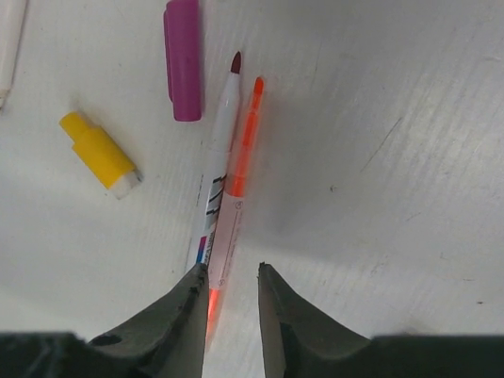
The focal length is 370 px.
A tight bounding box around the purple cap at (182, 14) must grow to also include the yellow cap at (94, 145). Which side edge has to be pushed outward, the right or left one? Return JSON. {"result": "left"}
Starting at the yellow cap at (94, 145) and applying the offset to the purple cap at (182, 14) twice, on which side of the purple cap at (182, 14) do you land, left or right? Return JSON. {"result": "right"}
